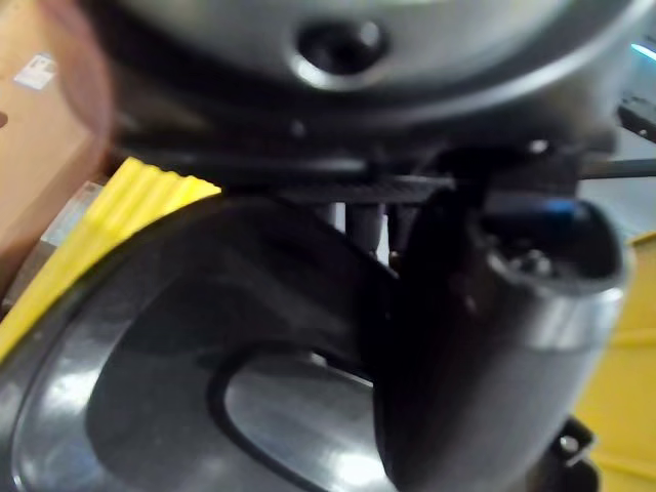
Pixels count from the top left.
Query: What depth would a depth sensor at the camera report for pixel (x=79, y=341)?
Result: Roughly 7.9 centimeters from the viewpoint.
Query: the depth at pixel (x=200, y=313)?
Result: Close to 8.6 centimeters.
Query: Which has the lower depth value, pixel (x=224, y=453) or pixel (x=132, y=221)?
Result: It's pixel (x=224, y=453).
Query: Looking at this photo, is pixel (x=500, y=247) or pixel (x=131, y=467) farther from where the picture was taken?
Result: Pixel (x=131, y=467), by depth.
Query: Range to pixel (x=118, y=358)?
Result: 8.5 centimeters or so.
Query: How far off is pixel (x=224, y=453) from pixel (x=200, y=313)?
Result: I get 4.0 centimeters.
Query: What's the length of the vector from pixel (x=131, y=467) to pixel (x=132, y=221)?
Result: The distance is about 17.3 centimeters.
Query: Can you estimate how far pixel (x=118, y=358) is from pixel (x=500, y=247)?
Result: approx 9.9 centimeters
